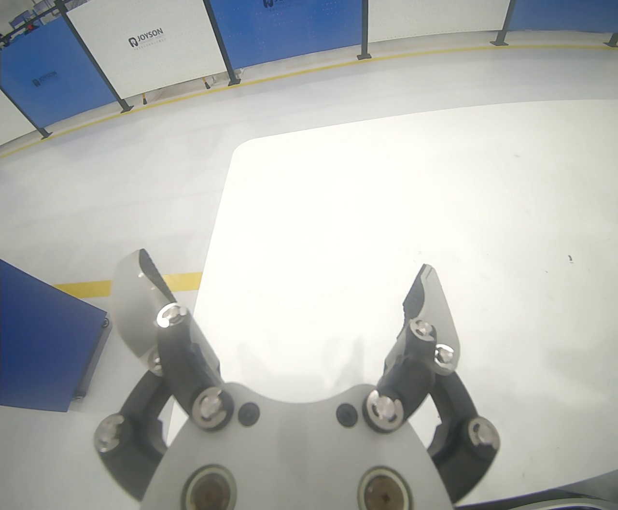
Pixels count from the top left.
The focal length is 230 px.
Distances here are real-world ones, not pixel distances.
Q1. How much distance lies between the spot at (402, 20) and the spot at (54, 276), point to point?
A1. 3.70 meters

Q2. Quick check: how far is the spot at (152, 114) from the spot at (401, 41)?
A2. 3.02 meters

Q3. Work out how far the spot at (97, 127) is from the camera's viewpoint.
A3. 2.91 meters

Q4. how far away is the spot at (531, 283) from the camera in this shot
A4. 0.25 meters

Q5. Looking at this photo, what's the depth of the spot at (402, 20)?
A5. 2.12 meters

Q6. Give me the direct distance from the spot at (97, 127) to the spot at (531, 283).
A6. 4.36 meters

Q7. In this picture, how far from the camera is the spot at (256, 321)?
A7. 0.29 meters

